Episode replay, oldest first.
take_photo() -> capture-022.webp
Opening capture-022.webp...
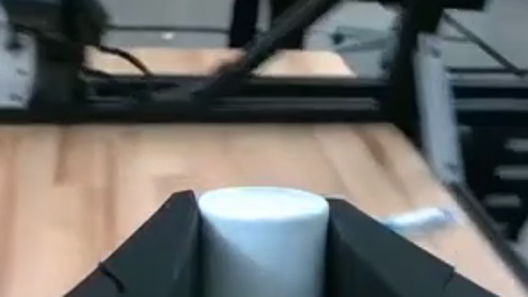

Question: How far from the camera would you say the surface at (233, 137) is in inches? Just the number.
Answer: 22.9

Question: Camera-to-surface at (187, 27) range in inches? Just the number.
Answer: 108.6

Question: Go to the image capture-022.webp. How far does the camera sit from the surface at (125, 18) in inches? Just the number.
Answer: 108.0

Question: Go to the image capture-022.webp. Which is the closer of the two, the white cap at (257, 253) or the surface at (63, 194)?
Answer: white cap at (257, 253)

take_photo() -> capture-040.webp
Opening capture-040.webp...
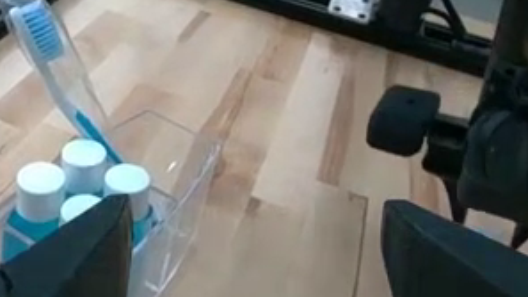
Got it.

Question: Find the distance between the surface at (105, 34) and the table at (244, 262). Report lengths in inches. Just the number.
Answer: 11.8

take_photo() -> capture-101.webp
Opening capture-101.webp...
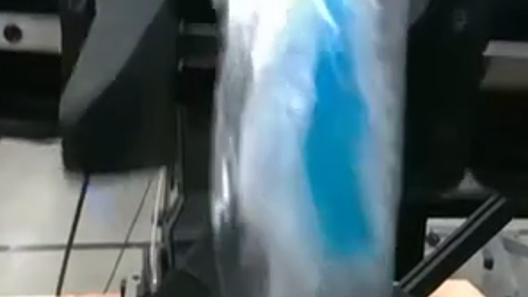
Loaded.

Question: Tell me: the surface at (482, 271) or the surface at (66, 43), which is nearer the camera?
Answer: surface at (66, 43)

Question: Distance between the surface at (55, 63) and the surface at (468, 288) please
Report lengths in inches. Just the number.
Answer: 27.6

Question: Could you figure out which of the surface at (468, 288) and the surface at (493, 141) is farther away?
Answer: surface at (468, 288)

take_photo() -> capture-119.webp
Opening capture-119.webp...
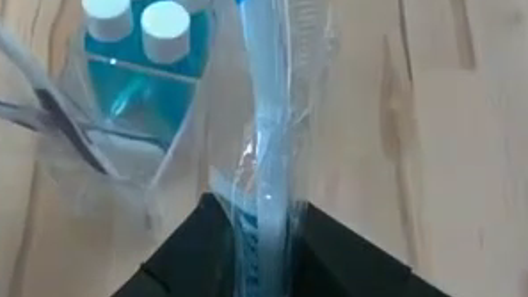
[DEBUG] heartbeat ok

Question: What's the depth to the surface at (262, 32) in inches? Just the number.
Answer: 3.7

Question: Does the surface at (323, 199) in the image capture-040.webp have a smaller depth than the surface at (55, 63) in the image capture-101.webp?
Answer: no

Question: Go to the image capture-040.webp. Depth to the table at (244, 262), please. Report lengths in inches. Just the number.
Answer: 15.1

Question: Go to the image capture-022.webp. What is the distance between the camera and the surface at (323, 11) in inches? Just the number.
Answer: 21.7

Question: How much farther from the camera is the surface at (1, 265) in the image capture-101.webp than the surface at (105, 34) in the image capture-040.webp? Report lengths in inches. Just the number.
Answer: 78.0

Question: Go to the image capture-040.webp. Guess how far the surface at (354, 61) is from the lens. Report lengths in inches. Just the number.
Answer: 25.3

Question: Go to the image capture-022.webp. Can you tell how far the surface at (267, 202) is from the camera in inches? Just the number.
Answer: 4.0

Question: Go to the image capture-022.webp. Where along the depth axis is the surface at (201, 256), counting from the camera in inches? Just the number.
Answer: 3.8

